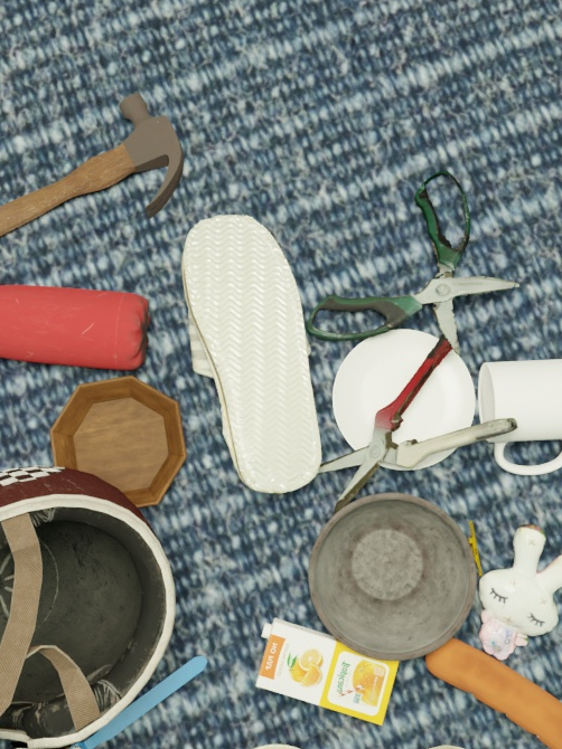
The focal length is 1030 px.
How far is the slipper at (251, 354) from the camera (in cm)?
96.9
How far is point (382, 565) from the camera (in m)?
0.890
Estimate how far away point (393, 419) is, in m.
0.923
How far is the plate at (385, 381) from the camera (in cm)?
98.0
